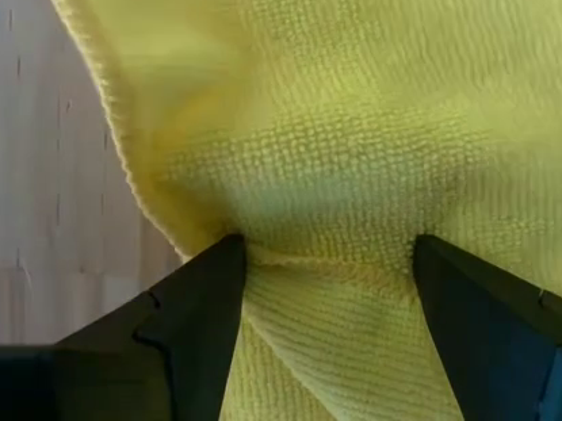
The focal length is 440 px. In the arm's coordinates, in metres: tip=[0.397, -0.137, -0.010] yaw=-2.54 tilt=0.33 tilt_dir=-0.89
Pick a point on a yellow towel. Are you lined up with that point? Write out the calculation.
Yellow towel: at (327, 252)
Going straight down, the gripper lands at: (337, 257)
Error right in the image ~ -0.002 m
Error up in the image ~ 0.002 m
Image right, in the arm's axes = (cos(yaw), sin(yaw)) = (cos(-2.54), sin(-2.54)) = (-0.824, -0.566)
Image up, in the arm's axes = (-sin(yaw), cos(yaw)) = (0.566, -0.824)
Move = error right * image right + error up * image up = -0.002 * (-0.824, -0.566) + 0.002 * (0.566, -0.824) = (0.003, -0.001) m
Target = tip + move = (0.397, -0.137) + (0.003, -0.001) = (0.400, -0.138) m
Distance to move = sqrt(0.003**2 + (-0.001)**2) = 0.003 m
Lined up (within 0.02 m)? 0.003 < 0.02, so yes
